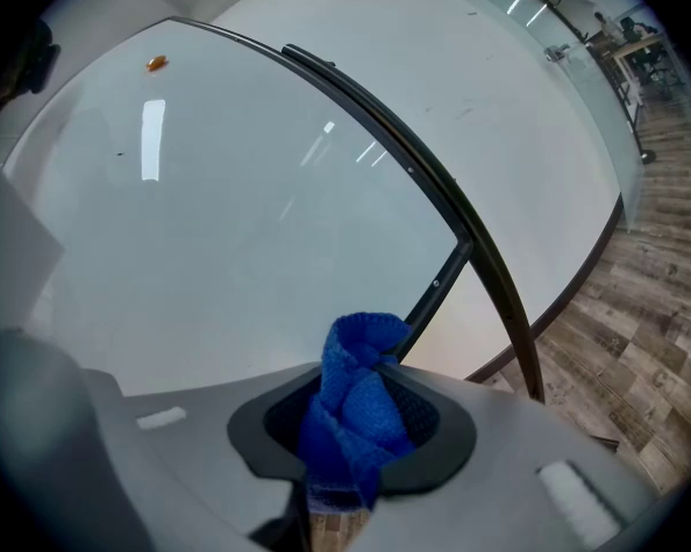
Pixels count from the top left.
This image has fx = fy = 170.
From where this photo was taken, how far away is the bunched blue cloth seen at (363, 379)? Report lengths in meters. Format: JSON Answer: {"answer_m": 0.084}
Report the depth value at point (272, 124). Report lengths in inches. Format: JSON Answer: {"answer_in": 4.5}
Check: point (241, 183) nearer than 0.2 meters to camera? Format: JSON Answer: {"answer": true}
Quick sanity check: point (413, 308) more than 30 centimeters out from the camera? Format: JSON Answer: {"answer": false}
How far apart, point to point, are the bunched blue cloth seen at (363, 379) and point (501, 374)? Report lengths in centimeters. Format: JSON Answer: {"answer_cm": 100.8}
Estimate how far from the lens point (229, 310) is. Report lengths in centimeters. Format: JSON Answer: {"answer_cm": 9.5}
